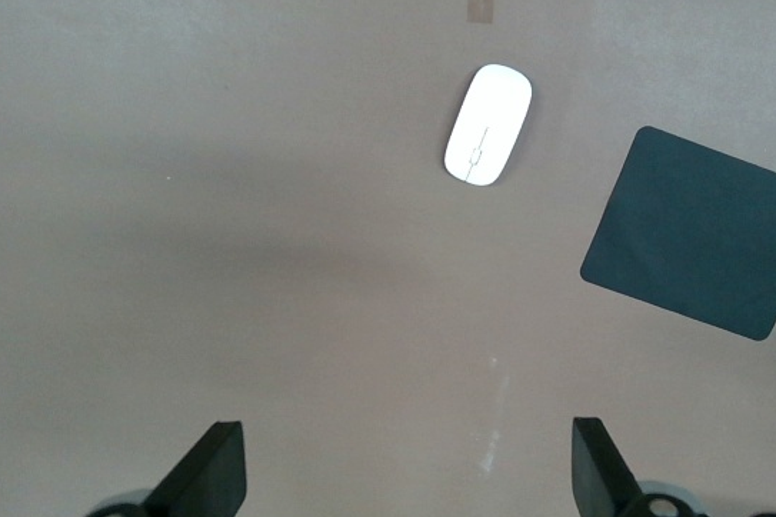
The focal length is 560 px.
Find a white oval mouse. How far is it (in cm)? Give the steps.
Position in the image: (493, 110)
Edges: (466, 182), (509, 68)
Apparent size = sqrt((509 - 466)^2 + (182 - 68)^2) = 122 px
Physical size ≈ 11.2 cm
Distance = focal length * physical size / apparent size = 560 * 11.2 / 122 = 51.4 cm
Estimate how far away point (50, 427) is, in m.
0.611
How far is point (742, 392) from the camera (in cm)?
57.1
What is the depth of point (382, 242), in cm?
55.4
